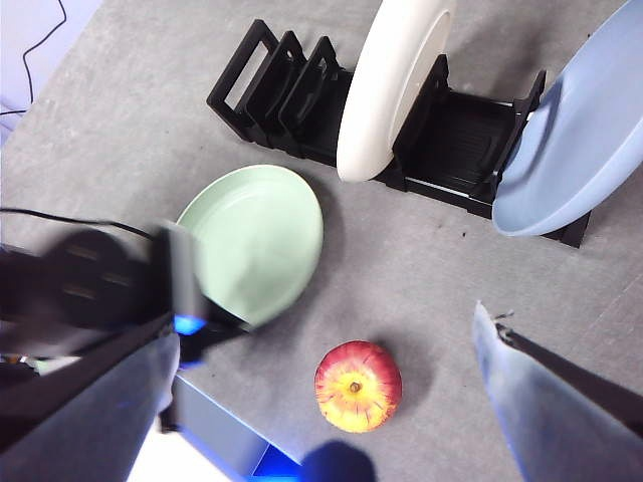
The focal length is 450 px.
Q: Any green plate in view? Write 1 for yes and 0 for no.
A: 1
Q: what's the real distance the surface at column 442, row 243 to the surface at column 566, row 407
A: approx. 36.8cm
Q: Tell me the distance between the camera and the cream-white plate.
A: approx. 31.6cm
Q: Find a black plate rack. Give the pixel, then the depth in cm.
A: column 292, row 95, 47.2cm
Q: So how far away from us is the surface at column 10, row 38 in this picture?
A: approx. 99.6cm
Q: I'm wondering how far the blue plate located at column 568, row 141 is from the surface at column 162, row 376.
A: approx. 38.5cm
